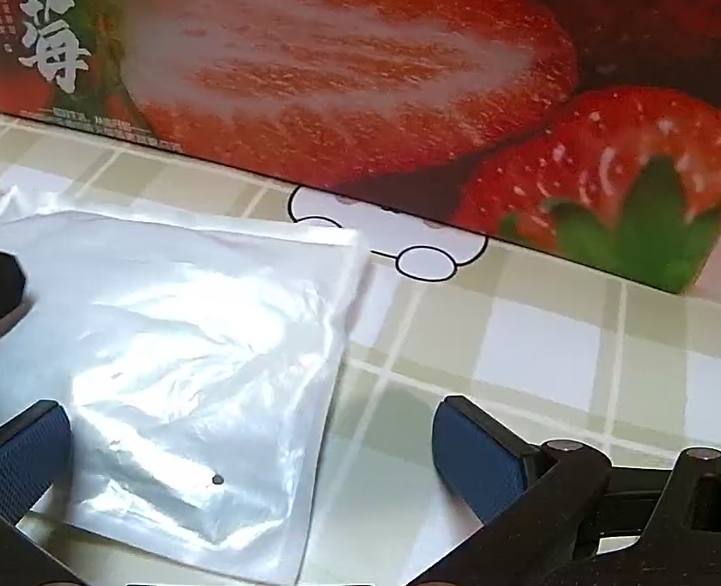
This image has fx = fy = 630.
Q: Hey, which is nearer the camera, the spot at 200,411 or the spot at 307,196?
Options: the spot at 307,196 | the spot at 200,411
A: the spot at 200,411
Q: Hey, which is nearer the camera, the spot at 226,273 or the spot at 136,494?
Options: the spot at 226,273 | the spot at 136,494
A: the spot at 136,494
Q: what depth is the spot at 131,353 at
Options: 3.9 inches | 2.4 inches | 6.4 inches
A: 6.4 inches
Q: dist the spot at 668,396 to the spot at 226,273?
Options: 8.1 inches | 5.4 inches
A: 5.4 inches
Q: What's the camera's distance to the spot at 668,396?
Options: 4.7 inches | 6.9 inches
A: 6.9 inches
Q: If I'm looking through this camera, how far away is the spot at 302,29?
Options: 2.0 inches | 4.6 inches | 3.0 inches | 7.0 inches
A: 7.0 inches
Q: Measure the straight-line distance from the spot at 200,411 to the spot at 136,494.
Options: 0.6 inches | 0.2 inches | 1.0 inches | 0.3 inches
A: 1.0 inches
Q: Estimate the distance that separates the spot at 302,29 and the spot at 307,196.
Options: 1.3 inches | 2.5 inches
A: 2.5 inches
